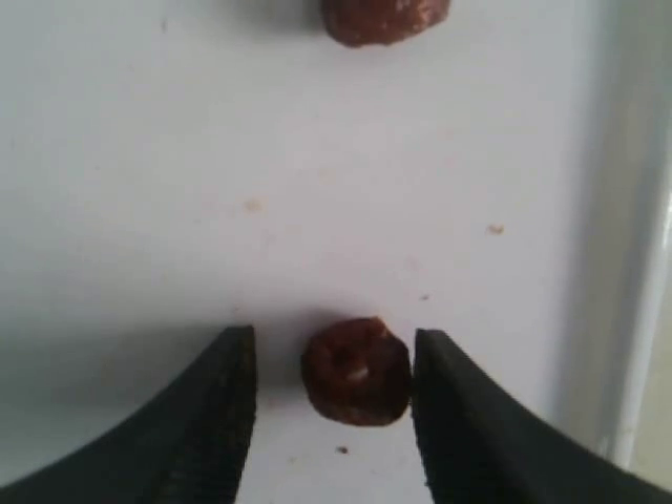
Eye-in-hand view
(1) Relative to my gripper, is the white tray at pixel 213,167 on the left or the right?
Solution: left
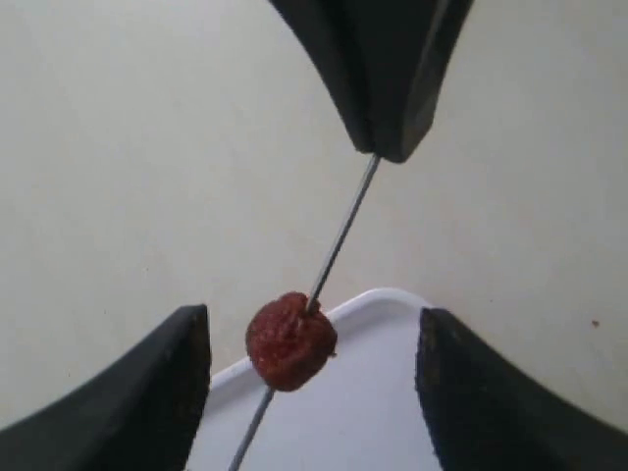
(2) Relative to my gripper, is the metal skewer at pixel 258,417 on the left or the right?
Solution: left
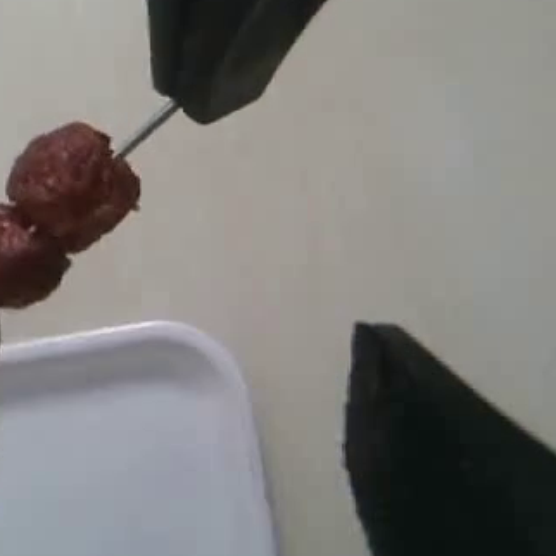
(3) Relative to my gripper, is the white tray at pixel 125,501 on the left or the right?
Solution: left
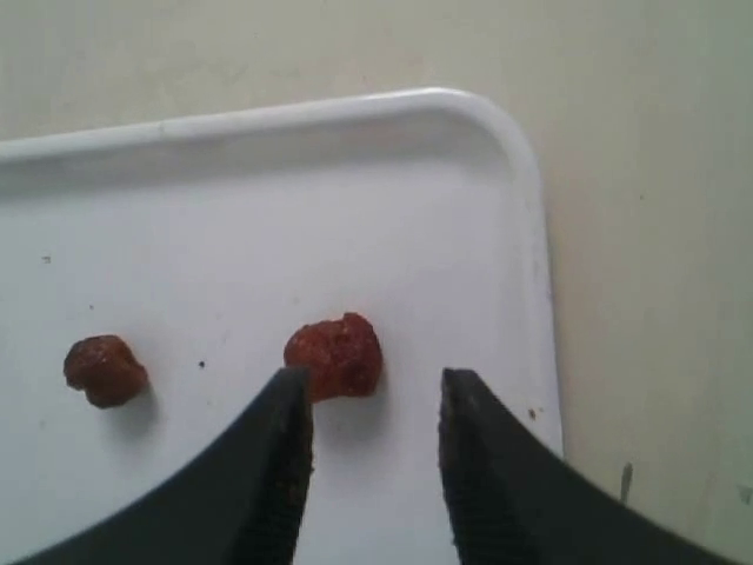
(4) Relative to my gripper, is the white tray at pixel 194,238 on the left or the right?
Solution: left
